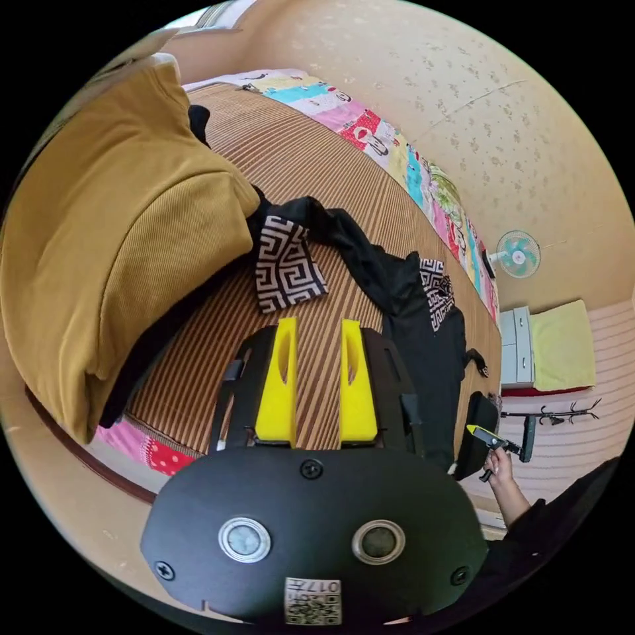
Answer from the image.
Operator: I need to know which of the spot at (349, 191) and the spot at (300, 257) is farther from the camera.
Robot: The spot at (349, 191).
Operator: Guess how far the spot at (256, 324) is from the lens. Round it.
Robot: About 23 centimetres.
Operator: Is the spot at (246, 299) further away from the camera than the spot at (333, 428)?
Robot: No.
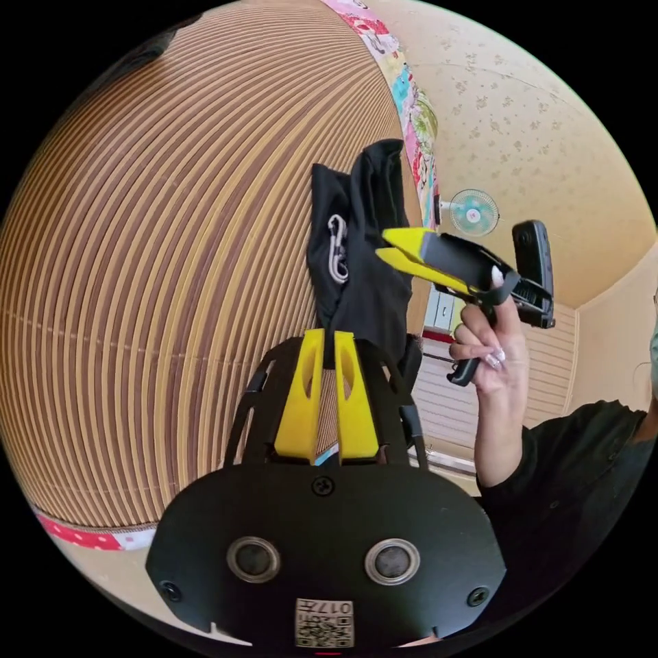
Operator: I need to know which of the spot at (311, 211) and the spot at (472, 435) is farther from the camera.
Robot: The spot at (472, 435).
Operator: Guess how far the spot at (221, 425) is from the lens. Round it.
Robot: About 14 centimetres.
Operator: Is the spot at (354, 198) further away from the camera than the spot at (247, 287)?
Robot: Yes.
